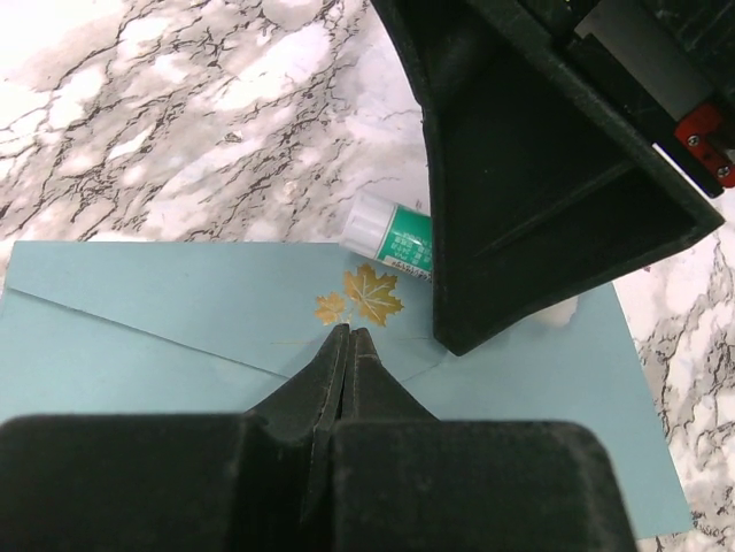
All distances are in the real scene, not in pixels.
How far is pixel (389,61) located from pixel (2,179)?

Approximately 16.9 cm.

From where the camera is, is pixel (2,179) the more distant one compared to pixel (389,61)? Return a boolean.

False

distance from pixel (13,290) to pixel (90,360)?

Approximately 3.5 cm.

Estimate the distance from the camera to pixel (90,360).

Approximately 13.7 cm.

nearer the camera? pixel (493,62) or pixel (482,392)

Pixel (493,62).

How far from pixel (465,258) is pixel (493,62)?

Approximately 5.1 cm.

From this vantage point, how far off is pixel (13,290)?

Approximately 14.1 cm.

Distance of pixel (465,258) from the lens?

Approximately 12.3 cm.

